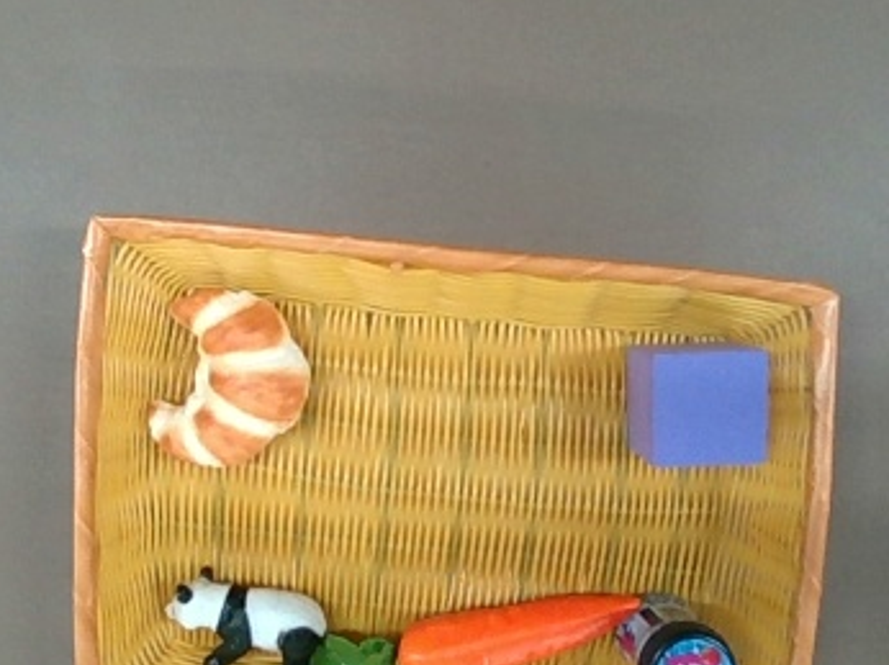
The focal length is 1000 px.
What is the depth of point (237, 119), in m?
0.569
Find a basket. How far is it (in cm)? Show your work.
Pixel: (456, 471)
Edges: (76, 476), (823, 540)
Size in pixels = sqrt((823 - 76)^2 + (540 - 476)^2) = 750 px
Physical size: about 39.5 cm
Depth = focal length * physical size / size in pixels = 1000 * 39.5 / 750 = 52.7 cm
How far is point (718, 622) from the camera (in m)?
0.580
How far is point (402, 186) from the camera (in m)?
0.573
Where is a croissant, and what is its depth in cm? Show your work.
Pixel: (250, 394)
Edges: (217, 465), (249, 294)
Size in pixels = sqrt((249 - 217)^2 + (465 - 294)^2) = 174 px
Physical size: about 9.5 cm
Depth = focal length * physical size / size in pixels = 1000 * 9.5 / 174 = 54.6 cm
